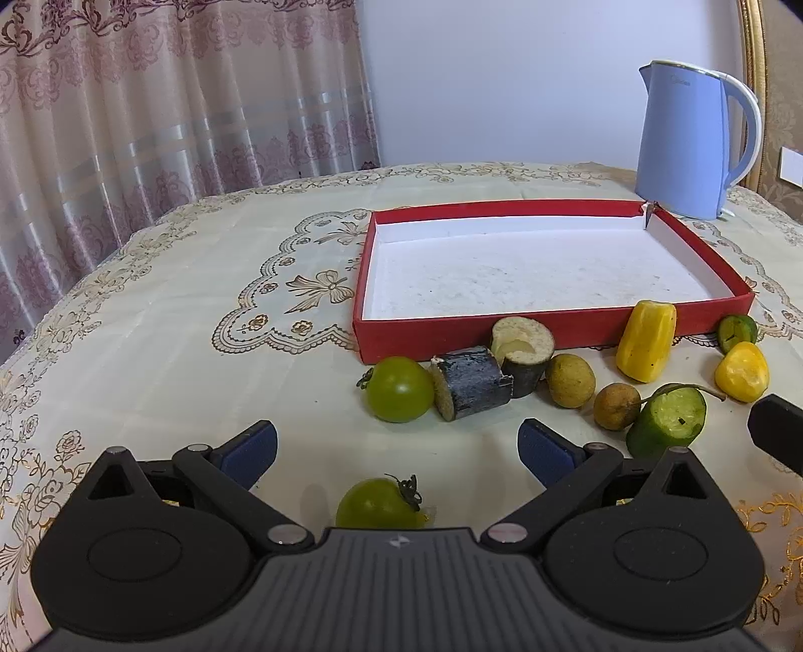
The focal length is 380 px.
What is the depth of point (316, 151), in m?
1.143
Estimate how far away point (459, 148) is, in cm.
120.1
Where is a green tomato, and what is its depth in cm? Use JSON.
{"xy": [400, 390], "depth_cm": 18.5}
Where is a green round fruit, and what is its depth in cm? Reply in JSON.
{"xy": [377, 503], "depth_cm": 13.2}
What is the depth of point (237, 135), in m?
0.854
